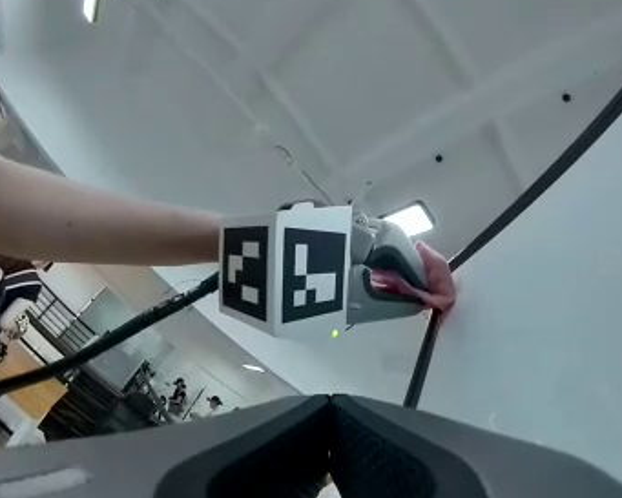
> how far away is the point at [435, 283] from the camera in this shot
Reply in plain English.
That's 26 cm.
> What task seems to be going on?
Someone seems to be using hand-held grippers to handle a pinkish-red item.
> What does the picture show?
A tilted view from a gripper shows an arm reaching across with a marker-covered grey device that holds something pinkish-red, in a room with a pale ceiling and people in the background.
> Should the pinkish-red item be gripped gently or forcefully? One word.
Gently
